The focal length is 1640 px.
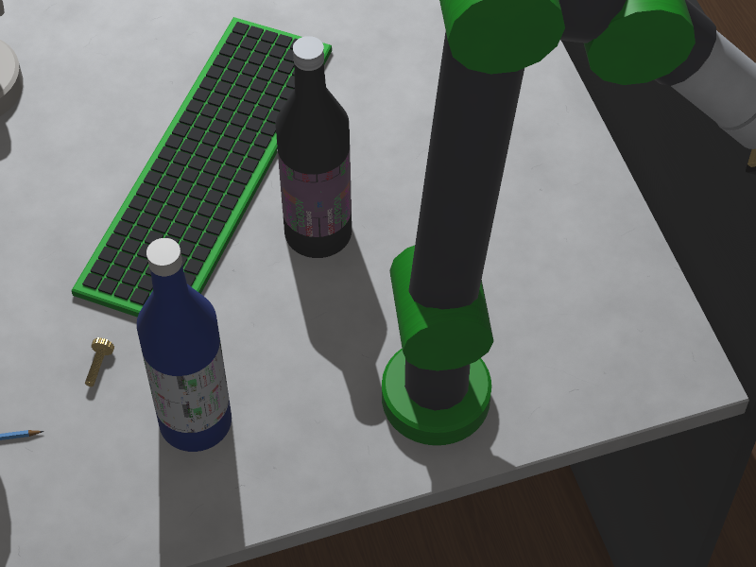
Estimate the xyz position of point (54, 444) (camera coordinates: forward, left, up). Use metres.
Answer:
(1.690, 0.333, -0.166)

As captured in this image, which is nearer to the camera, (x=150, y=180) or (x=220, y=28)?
(x=150, y=180)

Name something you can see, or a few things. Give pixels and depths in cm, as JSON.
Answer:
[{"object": "bolt", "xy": [101, 351], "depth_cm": 173.6}, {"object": "bottle", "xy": [314, 159], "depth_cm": 167.7}]

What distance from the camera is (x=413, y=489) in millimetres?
1660

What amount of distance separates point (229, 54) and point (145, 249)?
29.9 cm

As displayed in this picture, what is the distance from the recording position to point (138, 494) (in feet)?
5.44

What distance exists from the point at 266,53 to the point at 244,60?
0.03m

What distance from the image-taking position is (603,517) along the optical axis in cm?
238.1

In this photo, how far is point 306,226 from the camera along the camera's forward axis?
1.77 meters

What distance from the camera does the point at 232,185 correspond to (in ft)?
6.10

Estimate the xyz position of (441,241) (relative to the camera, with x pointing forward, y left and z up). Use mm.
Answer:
(1437, -56, 37)

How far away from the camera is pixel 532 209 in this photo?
1.86 meters

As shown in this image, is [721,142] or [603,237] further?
[603,237]

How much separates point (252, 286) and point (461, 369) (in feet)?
0.96

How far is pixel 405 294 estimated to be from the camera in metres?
1.55

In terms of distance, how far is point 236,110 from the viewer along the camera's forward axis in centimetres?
192.5

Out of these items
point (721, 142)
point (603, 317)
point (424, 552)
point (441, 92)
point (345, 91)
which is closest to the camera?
point (441, 92)

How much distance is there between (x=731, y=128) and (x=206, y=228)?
66.0 centimetres
